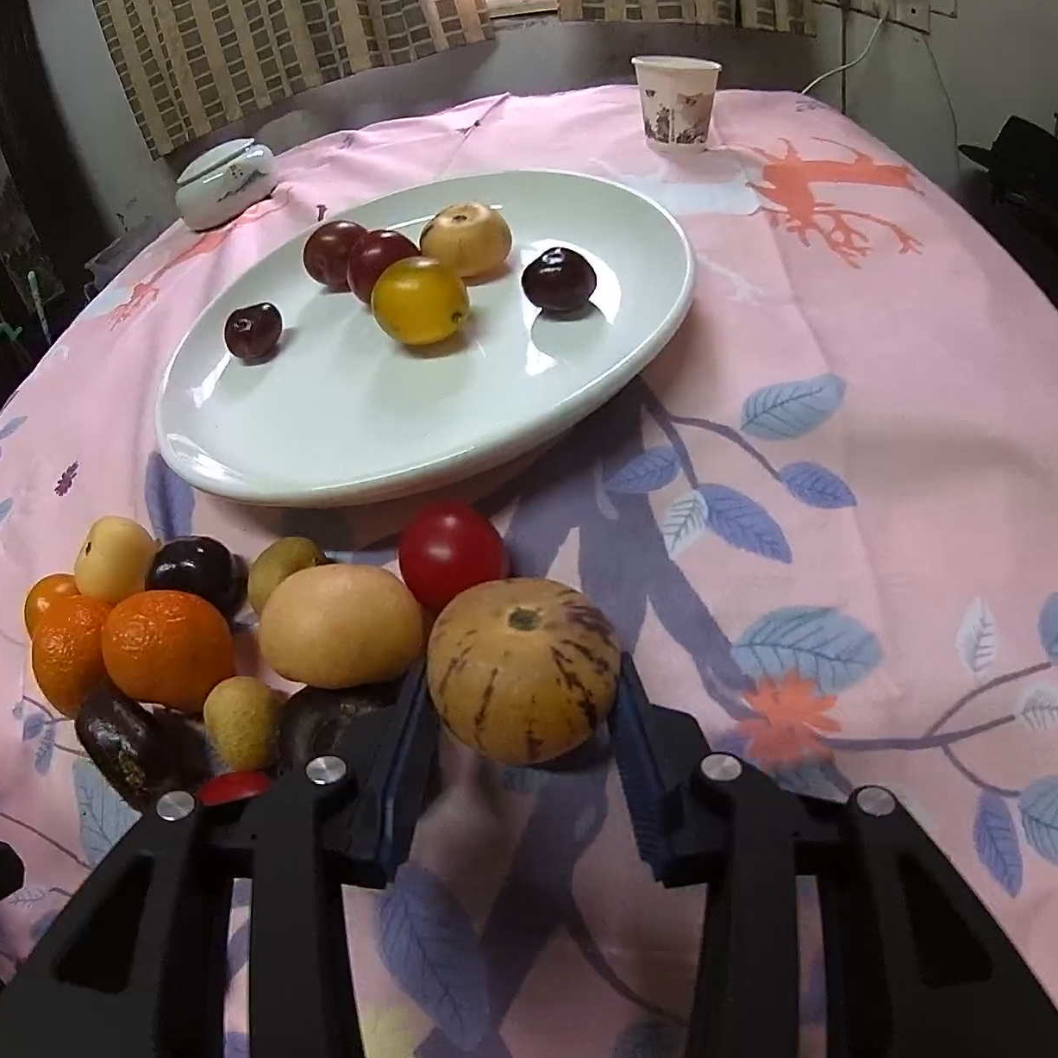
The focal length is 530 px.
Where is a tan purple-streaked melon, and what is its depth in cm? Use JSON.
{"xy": [523, 669], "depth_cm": 9.6}
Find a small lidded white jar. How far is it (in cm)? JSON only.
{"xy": [227, 184], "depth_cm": 43.6}
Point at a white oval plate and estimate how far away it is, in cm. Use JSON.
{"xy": [325, 437], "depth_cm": 19.9}
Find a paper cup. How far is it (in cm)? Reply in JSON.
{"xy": [676, 102], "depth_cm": 29.7}
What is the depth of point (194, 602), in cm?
13.6
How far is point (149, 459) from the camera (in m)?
0.224
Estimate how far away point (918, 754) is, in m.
0.100
